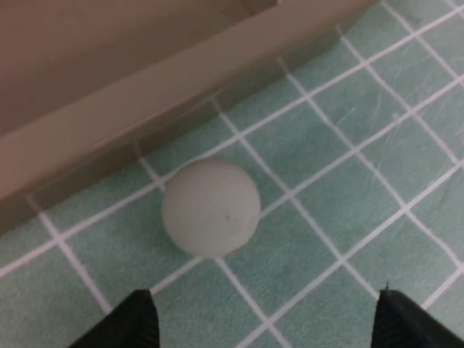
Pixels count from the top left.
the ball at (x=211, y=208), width Around 4.0 centimetres
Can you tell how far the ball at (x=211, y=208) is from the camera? Around 18.0 centimetres
